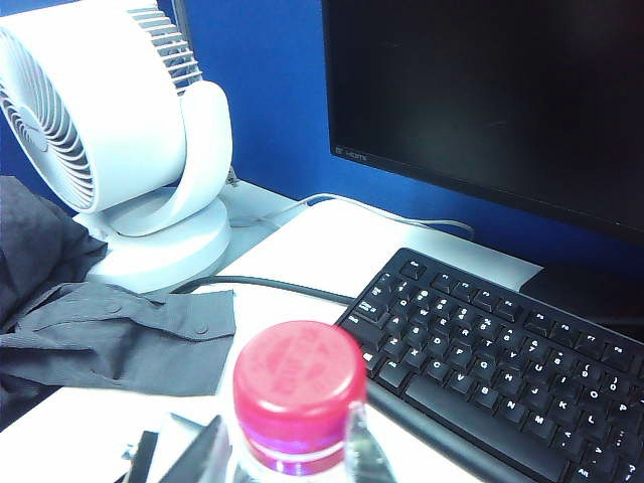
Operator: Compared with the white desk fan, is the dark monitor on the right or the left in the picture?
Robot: right
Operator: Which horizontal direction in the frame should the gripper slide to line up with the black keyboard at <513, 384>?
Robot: right
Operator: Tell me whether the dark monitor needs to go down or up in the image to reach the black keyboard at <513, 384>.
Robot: down
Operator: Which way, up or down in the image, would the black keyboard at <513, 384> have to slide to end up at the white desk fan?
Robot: up
